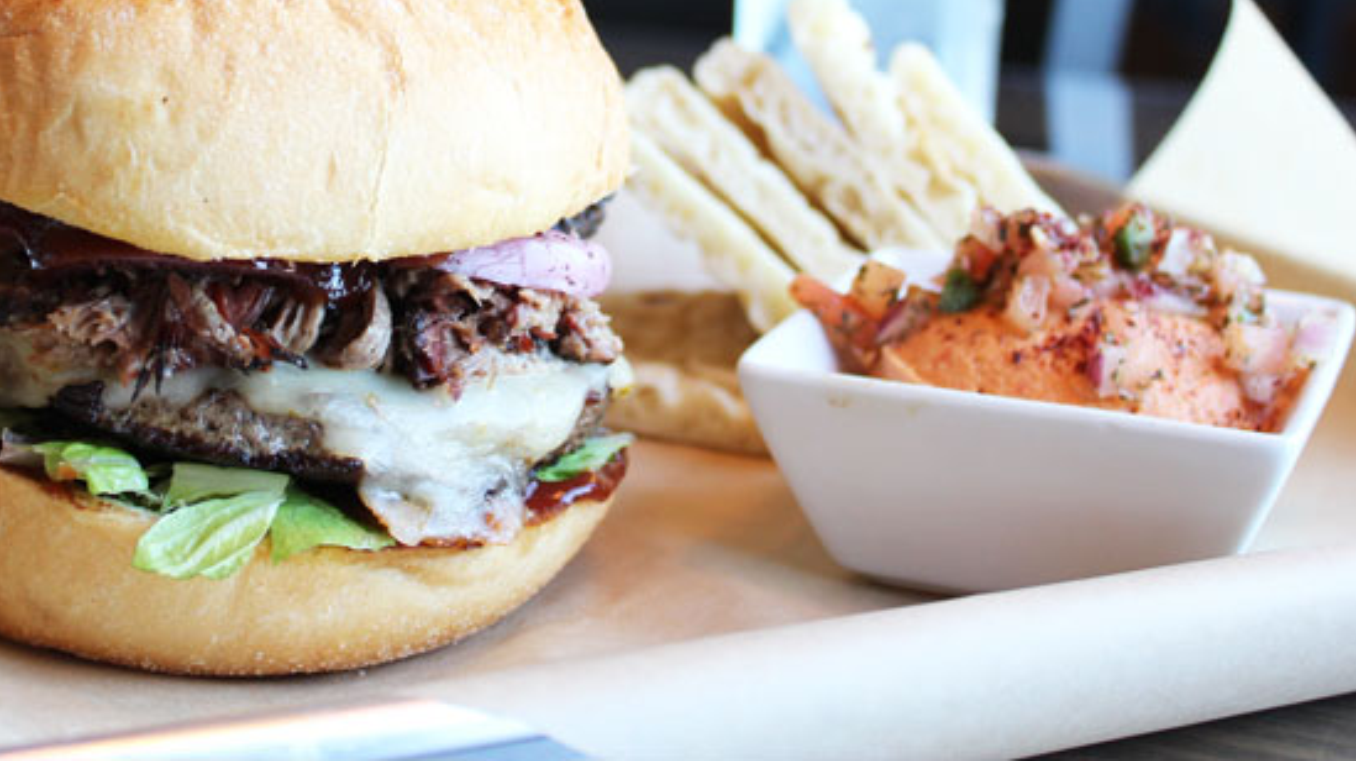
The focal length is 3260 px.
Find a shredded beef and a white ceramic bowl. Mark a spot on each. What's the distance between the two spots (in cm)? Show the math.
Shredded beef: at (243, 312), depth ≈ 48.8 cm
White ceramic bowl: at (1016, 468), depth ≈ 50.5 cm
Offset in the image plane ≈ 12.1 cm
Depth offset = 50.5 - 48.8 = 1.7 cm
Straight-line distance = sqrt(offset in the image plane^2 + depth offset^2) = sqrt(12.1^2 + 1.7^2) = 12.2 cm
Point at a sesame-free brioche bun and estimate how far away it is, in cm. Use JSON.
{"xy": [240, 72], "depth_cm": 47.7}
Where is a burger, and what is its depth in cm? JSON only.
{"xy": [228, 273], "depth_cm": 48.8}
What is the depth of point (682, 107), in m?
0.601
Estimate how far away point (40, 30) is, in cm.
48.0
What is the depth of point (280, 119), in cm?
47.6
